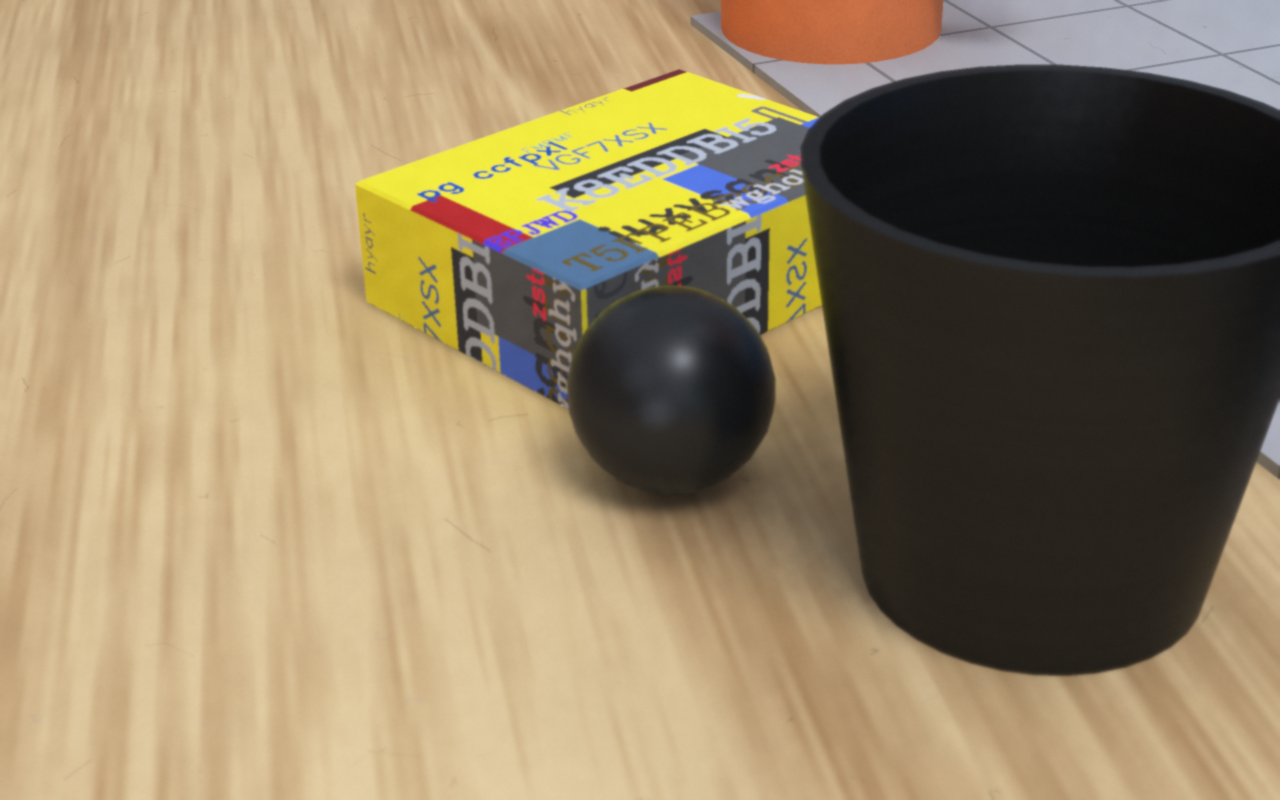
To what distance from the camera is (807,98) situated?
1.745ft

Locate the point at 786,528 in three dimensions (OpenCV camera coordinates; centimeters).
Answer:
(2.7, 2.3, 35.2)

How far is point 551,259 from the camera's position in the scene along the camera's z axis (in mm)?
382

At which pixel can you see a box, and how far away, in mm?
(594, 222), 397 mm

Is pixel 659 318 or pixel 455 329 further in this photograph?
pixel 455 329

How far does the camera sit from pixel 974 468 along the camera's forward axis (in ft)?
0.953

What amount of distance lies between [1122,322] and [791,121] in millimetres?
186

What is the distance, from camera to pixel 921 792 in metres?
0.289

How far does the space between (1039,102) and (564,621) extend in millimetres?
121

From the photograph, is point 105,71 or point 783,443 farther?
point 105,71

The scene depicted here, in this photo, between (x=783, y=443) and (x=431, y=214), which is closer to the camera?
(x=783, y=443)

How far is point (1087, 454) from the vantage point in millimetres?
283

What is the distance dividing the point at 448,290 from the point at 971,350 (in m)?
0.157

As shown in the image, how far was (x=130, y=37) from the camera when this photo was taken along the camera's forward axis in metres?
0.595

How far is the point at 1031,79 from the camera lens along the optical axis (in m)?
0.334

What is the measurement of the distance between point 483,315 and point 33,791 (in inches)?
5.69

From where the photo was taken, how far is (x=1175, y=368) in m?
0.275

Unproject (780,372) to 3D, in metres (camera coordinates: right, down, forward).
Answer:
(0.029, -0.006, 0.403)
